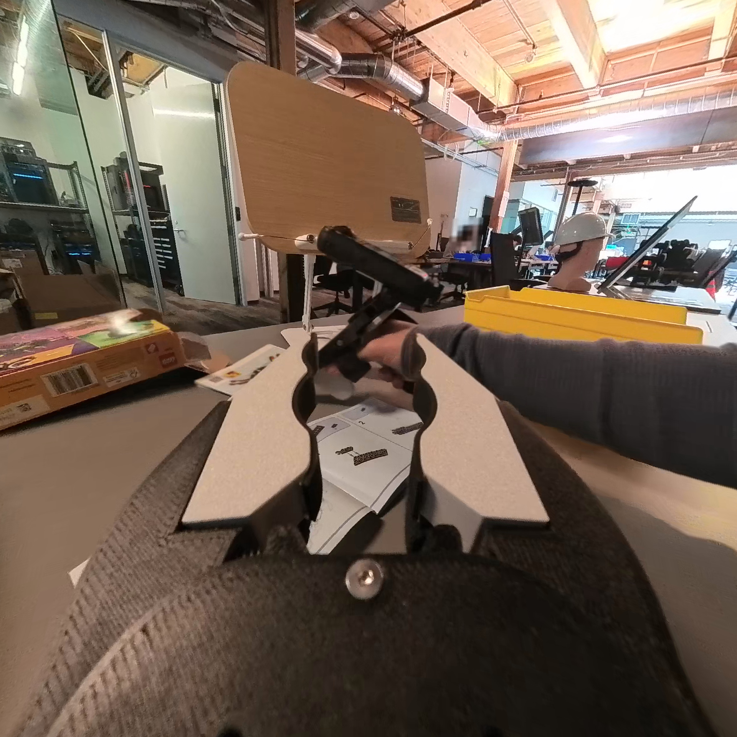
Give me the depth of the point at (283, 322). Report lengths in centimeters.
329.4cm
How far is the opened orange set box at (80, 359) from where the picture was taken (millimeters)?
285mm
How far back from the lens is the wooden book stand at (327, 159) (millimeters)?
460mm
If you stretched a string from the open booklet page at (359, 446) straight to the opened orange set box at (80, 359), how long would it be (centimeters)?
27.0cm
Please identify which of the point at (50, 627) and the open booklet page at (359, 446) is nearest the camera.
The point at (50, 627)
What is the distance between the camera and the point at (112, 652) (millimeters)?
45mm
